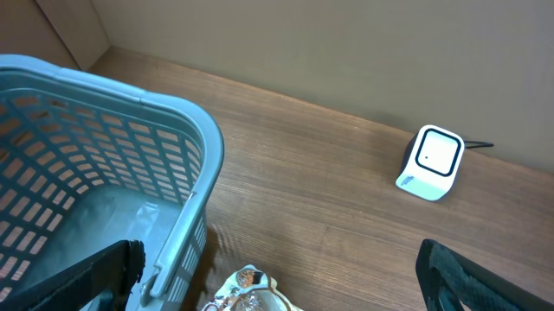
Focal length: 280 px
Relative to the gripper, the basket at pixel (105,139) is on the left.
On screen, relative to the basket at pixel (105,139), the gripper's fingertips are lower.
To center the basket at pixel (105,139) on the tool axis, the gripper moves 23 centimeters left and 7 centimeters down.
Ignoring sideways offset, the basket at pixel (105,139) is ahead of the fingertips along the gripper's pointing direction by 27 centimeters.
